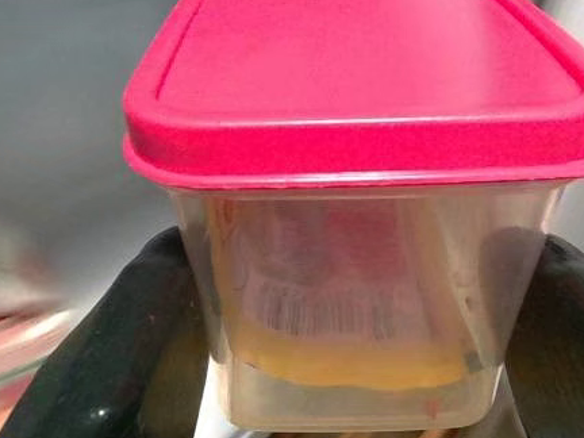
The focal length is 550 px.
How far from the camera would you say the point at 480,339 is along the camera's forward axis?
0.09 metres

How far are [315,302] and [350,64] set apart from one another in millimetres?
37

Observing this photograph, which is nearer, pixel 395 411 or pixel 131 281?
pixel 131 281

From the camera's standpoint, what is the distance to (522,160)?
2.46 inches

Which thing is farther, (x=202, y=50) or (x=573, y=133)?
(x=202, y=50)

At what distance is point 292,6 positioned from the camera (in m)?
0.10

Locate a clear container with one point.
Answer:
[354,307]

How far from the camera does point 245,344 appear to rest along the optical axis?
0.10 meters

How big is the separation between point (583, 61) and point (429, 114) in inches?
1.08

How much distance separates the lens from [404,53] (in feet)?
0.26

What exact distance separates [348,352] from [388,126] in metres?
0.05

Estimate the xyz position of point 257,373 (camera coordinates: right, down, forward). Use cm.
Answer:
(-0.6, 2.8, 10.0)

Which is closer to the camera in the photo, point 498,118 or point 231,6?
point 498,118

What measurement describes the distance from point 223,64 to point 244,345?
4.7 cm

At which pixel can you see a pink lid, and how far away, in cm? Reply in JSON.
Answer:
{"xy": [368, 64], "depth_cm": 7.7}

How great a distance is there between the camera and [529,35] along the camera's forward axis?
86 millimetres

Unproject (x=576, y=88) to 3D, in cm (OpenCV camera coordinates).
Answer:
(3.6, -1.6, 6.7)

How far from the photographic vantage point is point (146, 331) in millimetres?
68

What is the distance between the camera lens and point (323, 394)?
10.3 cm
